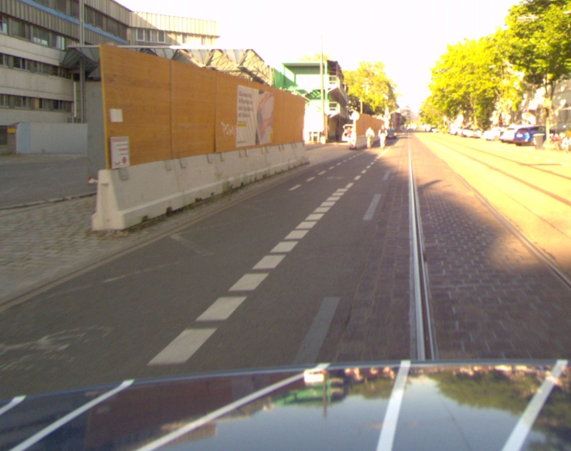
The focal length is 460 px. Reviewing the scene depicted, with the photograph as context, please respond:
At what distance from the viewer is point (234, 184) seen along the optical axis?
1297 cm

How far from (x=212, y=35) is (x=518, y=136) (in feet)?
145

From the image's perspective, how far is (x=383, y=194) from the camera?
37.5ft

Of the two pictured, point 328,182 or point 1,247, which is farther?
point 328,182

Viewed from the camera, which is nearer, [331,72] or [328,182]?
[328,182]

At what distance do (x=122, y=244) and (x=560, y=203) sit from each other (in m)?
8.39

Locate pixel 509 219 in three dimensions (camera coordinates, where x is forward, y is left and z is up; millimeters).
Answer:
(7873, -4063, 17)

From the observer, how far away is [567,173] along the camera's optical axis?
1441 cm

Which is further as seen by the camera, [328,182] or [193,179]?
[328,182]

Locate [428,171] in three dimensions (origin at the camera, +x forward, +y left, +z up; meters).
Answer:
(16.80, -5.40, 1.91)

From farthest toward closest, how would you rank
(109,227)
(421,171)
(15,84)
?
1. (15,84)
2. (421,171)
3. (109,227)

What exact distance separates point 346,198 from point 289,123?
26.0 feet

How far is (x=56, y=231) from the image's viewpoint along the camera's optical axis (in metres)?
9.44

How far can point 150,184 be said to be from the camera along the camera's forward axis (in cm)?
941

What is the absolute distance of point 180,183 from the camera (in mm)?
10431

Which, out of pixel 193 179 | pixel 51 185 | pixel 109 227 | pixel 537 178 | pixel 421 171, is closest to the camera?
pixel 109 227

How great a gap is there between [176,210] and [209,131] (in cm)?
247

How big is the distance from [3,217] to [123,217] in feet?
12.1

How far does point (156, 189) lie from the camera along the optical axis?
31.5 feet

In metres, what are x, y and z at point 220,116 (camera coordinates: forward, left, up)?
(12.08, 1.52, 2.73)

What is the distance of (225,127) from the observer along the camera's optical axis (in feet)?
40.4

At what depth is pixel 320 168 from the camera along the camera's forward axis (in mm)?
19645

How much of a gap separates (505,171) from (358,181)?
594 centimetres
